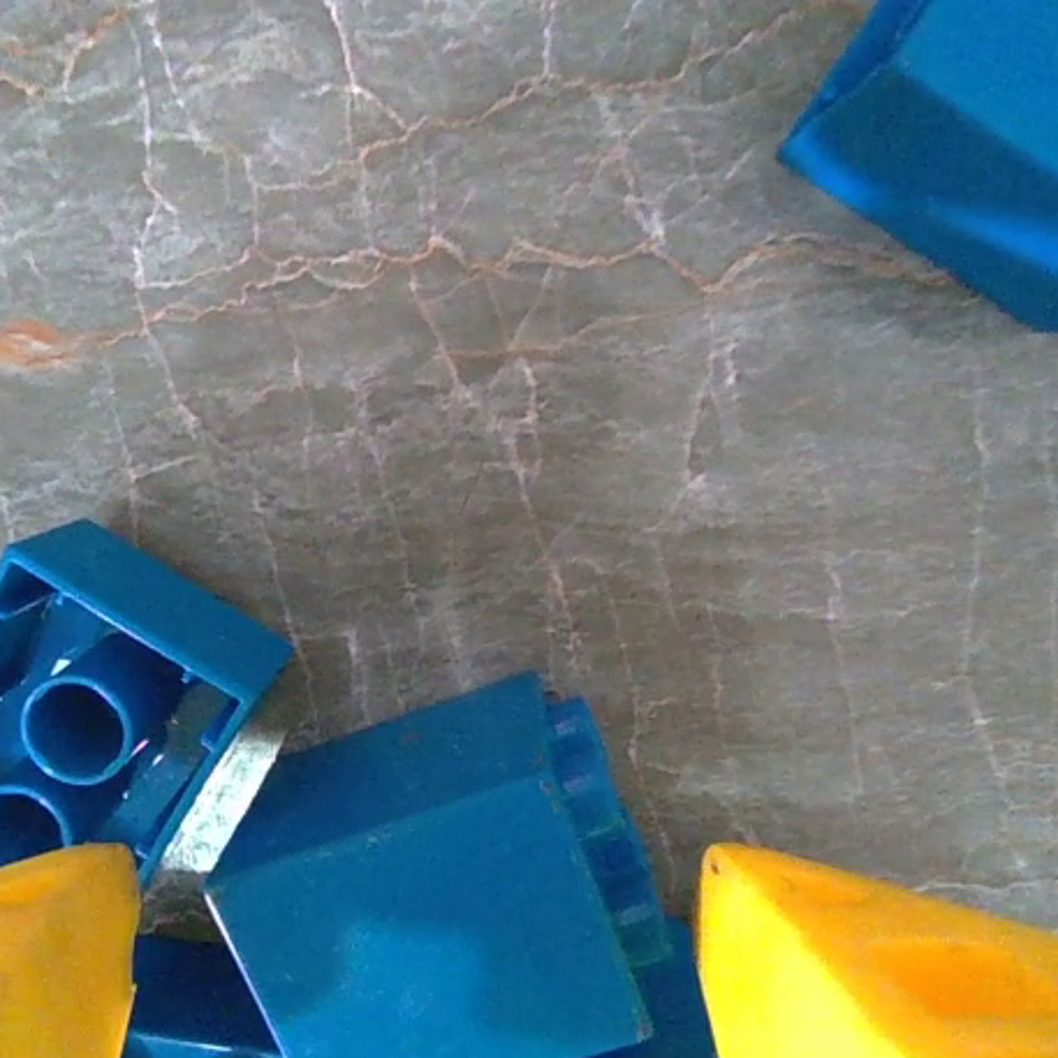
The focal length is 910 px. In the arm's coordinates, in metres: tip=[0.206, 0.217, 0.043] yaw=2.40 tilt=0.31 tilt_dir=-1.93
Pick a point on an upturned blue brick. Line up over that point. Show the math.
Upturned blue brick: at (72, 707)
Spot straight below the gripper: (418, 888)
Offset right in the picture ≈ -0.043 m
Offset up in the picture ≈ 0.014 m
Picture right, in the arm's axes = (cos(yaw), sin(yaw)) = (cos(2.40), sin(2.40)) = (-0.737, 0.675)
Picture up, in the arm's axes = (-sin(yaw), cos(yaw)) = (-0.675, -0.737)
Move = offset right × picture right + offset up × picture up = -0.043 × (-0.737, 0.675) + 0.014 × (-0.675, -0.737) = (0.022, -0.039) m
Goal = tip + move = (0.206, 0.217) + (0.022, -0.039) = (0.228, 0.178) m
Distance to move = √(0.022² + (-0.039)²) = 0.045 m
Already lined up (within 0.02 m)? 0.045 ≥ 0.02, so no
